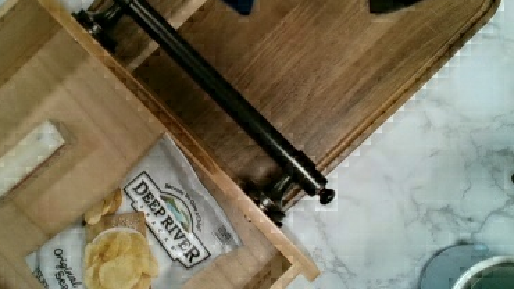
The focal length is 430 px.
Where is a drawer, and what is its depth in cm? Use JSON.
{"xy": [31, 116], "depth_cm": 46.3}
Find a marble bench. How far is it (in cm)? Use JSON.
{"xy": [439, 177], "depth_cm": 44.4}
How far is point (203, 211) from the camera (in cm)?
41.2
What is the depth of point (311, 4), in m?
0.46
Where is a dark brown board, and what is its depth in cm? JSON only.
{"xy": [343, 60], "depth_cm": 45.3}
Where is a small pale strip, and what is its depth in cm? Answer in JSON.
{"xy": [14, 167], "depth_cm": 42.3}
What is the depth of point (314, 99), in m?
0.45
